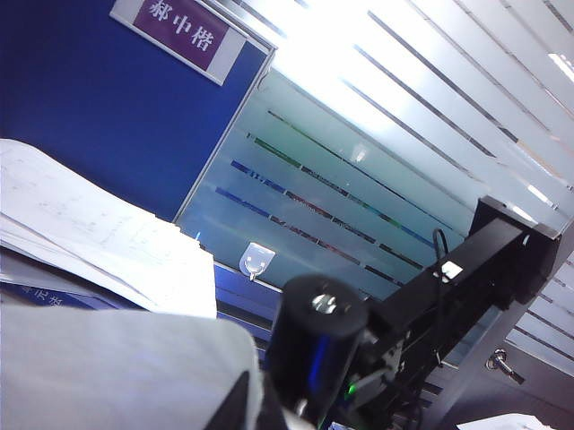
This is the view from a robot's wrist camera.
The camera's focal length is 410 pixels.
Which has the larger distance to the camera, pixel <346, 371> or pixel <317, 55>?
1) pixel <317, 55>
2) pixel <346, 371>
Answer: 1) pixel <317, 55>
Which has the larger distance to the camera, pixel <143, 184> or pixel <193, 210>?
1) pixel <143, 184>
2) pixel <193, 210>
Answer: 2) pixel <193, 210>
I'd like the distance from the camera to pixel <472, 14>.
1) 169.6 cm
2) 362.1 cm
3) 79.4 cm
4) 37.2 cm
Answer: 3) 79.4 cm
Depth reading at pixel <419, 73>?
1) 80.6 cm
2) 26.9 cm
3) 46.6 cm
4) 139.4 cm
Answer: 1) 80.6 cm
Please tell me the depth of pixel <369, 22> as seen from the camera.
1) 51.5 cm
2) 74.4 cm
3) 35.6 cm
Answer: 2) 74.4 cm
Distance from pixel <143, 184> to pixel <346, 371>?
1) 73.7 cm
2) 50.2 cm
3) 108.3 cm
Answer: 2) 50.2 cm
